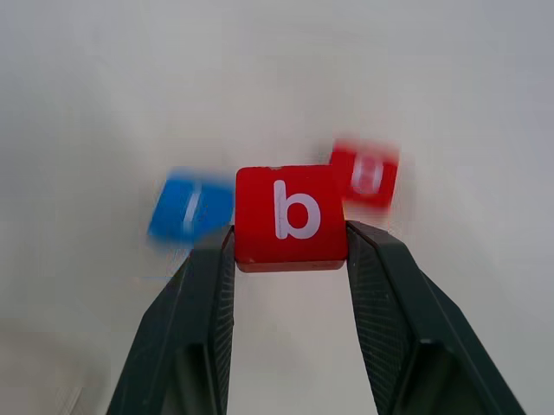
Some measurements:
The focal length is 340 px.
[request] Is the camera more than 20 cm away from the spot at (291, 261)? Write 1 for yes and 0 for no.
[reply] 0
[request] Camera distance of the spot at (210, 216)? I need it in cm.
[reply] 14.7 cm or so.
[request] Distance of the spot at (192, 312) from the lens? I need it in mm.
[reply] It's 63 mm away.
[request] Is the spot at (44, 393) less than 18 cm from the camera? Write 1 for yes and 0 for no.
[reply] 1
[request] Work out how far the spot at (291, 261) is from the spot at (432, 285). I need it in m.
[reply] Straight line: 0.037 m.
